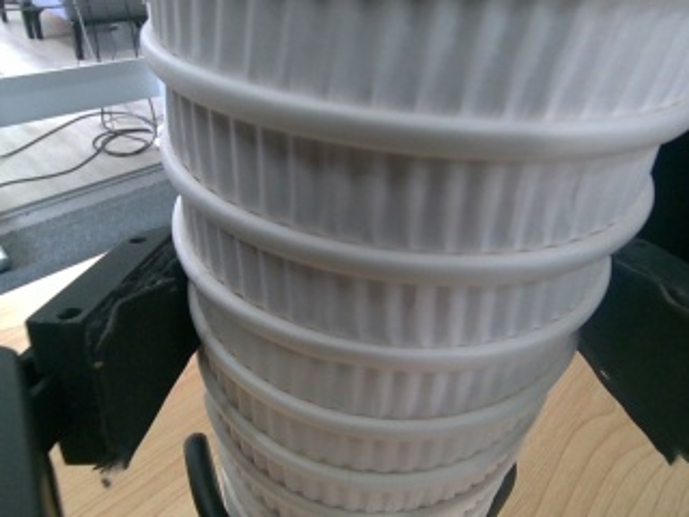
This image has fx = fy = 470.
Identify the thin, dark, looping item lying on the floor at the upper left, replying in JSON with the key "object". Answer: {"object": "cable"}
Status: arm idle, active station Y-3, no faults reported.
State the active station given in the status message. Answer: Y-3
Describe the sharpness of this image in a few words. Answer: Slightly soft and grainy
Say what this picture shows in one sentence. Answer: A white, ribbed, tapering cylindrical object sits between black gripper fingers above a light wood-grain surface, with a cable on the floor in the background.
How far from the camera would you say the floor located at (59,138) is, in cm? Tell me briefly. Answer: Approximately 197cm.
